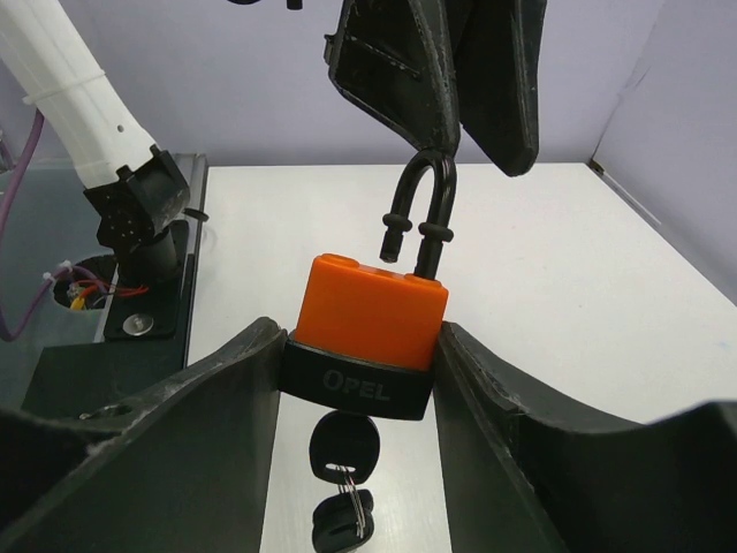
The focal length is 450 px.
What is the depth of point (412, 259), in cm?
60.9
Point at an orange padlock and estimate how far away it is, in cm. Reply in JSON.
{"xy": [371, 302], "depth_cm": 13.1}
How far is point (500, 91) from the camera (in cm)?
19.0
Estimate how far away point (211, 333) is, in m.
0.490
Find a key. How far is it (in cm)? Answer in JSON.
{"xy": [342, 440], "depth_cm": 13.8}
